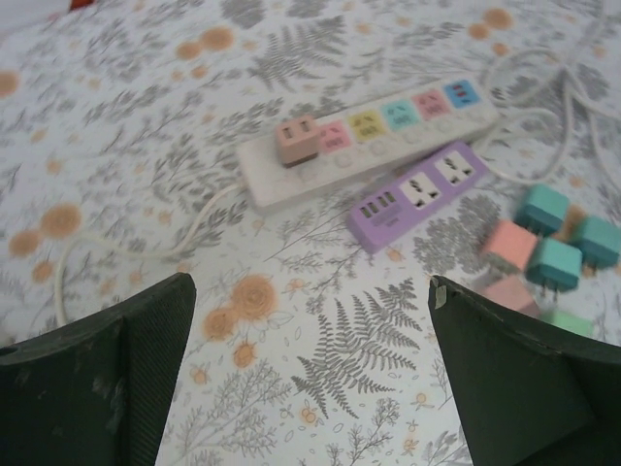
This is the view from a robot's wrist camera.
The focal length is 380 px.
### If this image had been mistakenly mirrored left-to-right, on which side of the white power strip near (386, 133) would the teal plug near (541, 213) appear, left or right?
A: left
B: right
A

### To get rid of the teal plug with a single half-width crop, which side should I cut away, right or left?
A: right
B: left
A

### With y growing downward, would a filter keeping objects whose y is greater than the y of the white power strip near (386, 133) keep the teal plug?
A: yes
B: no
A

